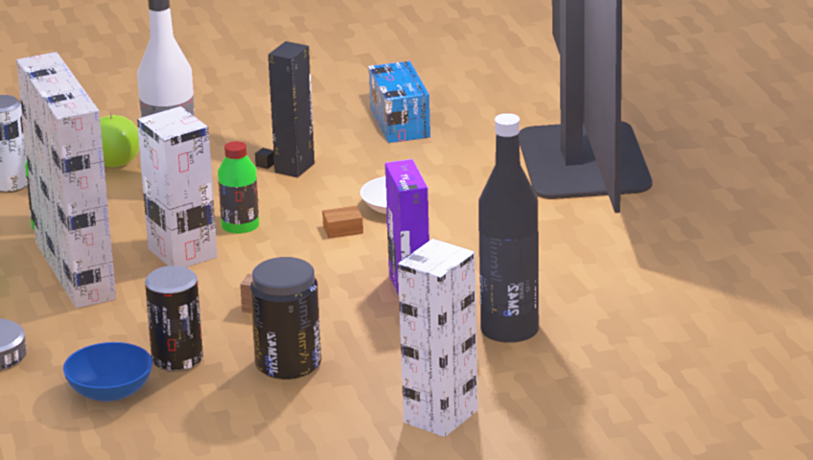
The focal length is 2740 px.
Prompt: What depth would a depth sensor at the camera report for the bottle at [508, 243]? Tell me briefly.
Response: The depth is 3.44 metres.

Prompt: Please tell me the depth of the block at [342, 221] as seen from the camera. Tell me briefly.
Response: Its depth is about 3.76 metres.

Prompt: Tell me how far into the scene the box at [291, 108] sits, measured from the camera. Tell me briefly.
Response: I'd estimate 3.88 metres.

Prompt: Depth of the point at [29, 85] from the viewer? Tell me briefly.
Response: Somewhere near 3.61 metres.

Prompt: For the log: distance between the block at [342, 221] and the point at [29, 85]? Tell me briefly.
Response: Straight line: 0.47 metres.

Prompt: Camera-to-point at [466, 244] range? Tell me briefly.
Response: Its depth is about 3.74 metres.

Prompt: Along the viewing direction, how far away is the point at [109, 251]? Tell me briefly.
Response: Its depth is about 3.60 metres.

